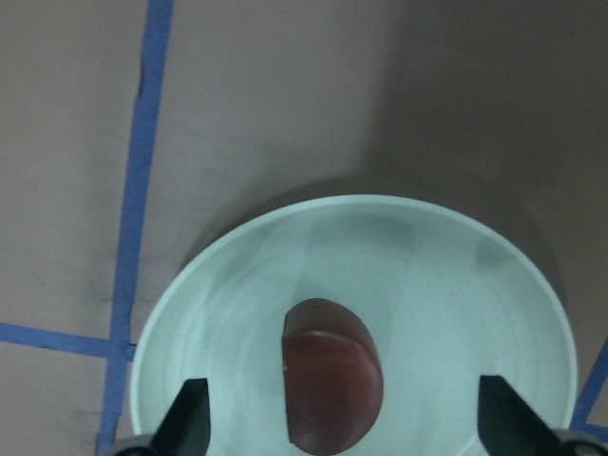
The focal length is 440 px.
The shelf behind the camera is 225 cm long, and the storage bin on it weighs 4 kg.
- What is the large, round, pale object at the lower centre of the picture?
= It is a plate.
- At what distance from the camera does the point at (388, 317) appear, in centimeters?
= 21.0
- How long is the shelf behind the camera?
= The shelf is 225 cm long.
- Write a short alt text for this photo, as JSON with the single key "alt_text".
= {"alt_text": "A reddish-brown, rounded item on a pale plate, with blue lines on the surface around it and dark gripper tips at the bottom edge."}
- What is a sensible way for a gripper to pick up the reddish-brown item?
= Gently, across its narrower sides
- Say which is nearer to the lens: the point @ (332, 375) or the point at (52, 325).
= point @ (332, 375)
- Give an estimate of the distance between the point at (52, 325) and the point @ (332, 375). Report lengths in centimeters.
= 13.7
